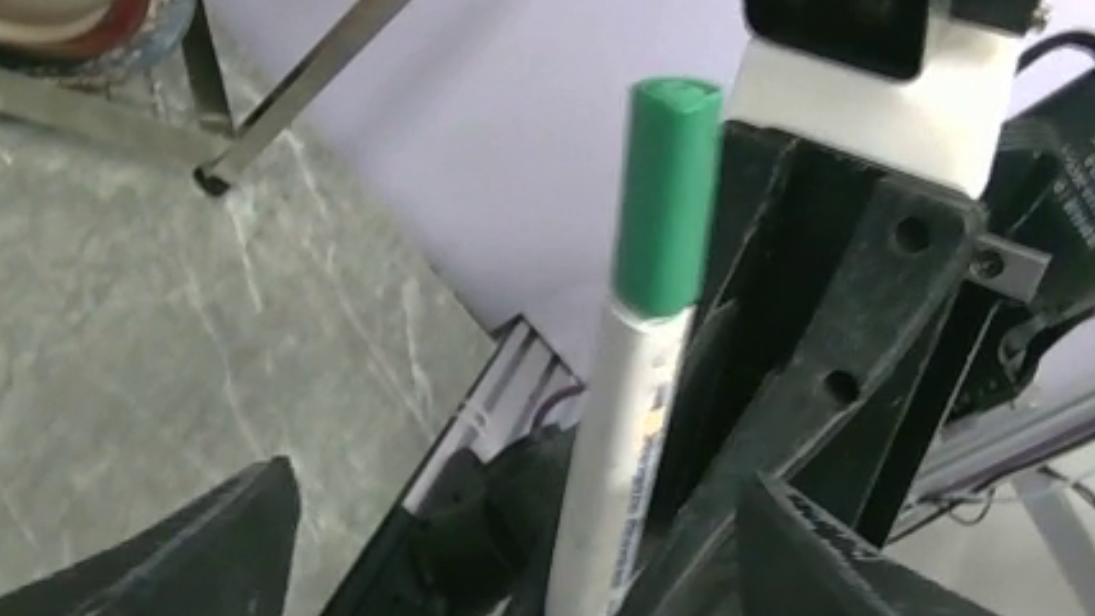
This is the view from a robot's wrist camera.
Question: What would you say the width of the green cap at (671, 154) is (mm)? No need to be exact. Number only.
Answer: 11

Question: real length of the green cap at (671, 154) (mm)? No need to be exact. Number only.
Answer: 30

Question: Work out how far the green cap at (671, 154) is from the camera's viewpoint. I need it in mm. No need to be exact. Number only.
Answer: 124

